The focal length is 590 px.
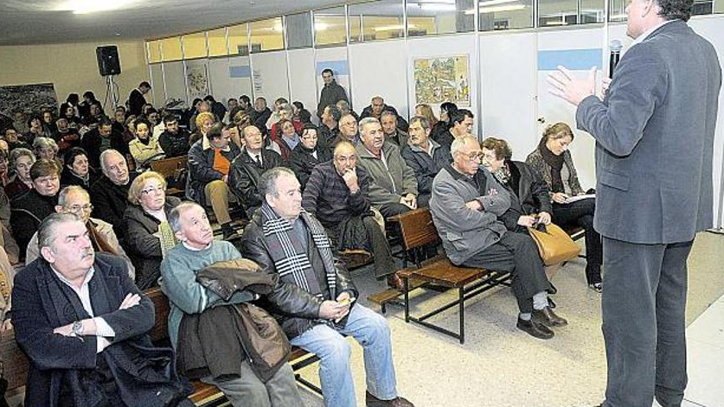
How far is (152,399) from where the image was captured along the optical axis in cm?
240

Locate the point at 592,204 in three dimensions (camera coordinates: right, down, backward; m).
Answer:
(1.85, 0.01, -4.75)

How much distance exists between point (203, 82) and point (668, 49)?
1312 cm

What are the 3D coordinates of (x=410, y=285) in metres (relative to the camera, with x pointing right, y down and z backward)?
(0.35, 0.60, -4.33)

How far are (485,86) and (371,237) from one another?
408 centimetres

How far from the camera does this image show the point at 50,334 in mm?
2261

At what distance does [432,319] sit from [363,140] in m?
1.89

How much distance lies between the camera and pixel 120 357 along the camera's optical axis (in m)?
2.42

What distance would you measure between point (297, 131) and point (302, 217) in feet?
15.8

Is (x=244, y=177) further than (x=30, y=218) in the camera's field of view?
Yes

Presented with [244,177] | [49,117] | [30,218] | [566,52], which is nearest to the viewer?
[30,218]

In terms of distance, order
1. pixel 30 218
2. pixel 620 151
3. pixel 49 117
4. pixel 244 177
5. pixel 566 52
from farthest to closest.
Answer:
1. pixel 49 117
2. pixel 566 52
3. pixel 244 177
4. pixel 30 218
5. pixel 620 151

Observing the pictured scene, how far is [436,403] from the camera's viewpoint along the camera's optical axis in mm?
3095

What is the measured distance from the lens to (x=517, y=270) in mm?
3799

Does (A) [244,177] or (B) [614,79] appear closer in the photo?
(B) [614,79]

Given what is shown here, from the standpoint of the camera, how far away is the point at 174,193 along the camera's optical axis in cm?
665

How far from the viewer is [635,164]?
217 cm

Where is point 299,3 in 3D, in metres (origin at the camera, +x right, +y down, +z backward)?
(-0.89, -2.88, -8.50)

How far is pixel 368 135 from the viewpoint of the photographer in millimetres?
5249

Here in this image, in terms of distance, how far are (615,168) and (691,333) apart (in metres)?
1.88

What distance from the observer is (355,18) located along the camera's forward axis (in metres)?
9.53

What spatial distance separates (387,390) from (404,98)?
6588 millimetres

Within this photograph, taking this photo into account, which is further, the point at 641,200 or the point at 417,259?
the point at 417,259
